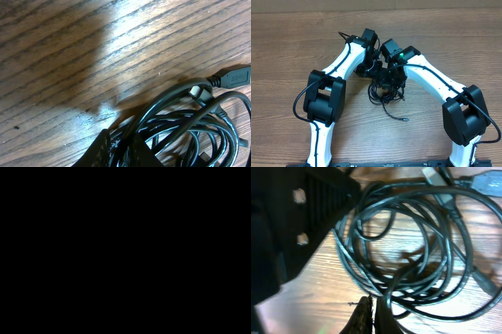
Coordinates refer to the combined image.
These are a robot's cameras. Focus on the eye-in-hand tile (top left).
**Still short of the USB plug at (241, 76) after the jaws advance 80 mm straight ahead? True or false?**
False.

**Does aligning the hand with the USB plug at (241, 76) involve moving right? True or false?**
True.

